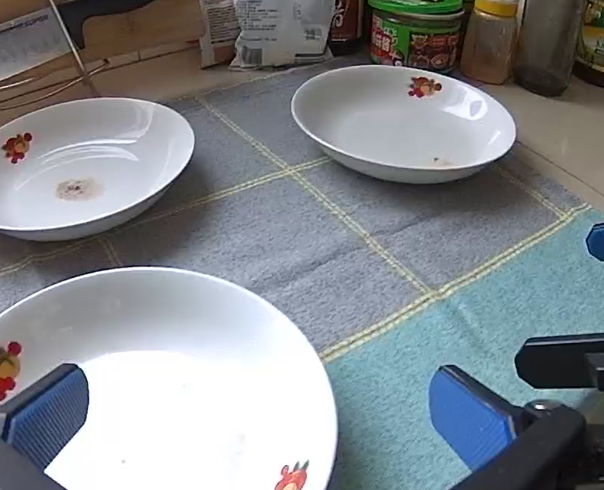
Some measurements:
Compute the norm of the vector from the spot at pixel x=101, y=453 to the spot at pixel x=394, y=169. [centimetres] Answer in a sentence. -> Measured in 3D, the distance from the spot at pixel x=101, y=453 to the spot at pixel x=394, y=169 is 25.6 centimetres.
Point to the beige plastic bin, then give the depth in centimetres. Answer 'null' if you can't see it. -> null
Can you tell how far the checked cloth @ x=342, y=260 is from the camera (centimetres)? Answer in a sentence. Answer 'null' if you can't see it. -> The estimated depth of the checked cloth @ x=342, y=260 from the camera is 34.6 centimetres.
